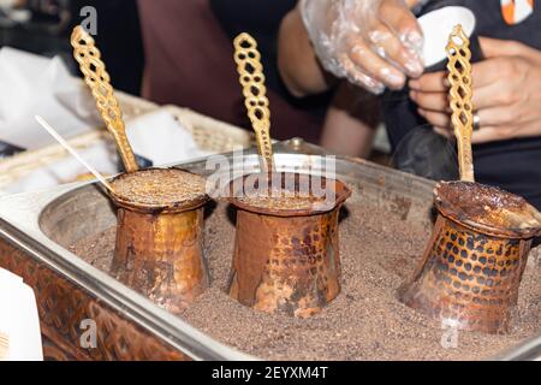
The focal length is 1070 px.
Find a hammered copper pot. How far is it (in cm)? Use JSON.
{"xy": [161, 250], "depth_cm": 90.4}
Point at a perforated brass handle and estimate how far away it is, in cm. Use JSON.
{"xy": [461, 98], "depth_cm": 95.6}
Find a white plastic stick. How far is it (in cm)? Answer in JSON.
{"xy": [72, 152], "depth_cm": 89.8}
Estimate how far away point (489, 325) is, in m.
0.890
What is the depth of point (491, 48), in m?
1.207
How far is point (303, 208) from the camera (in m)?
0.884
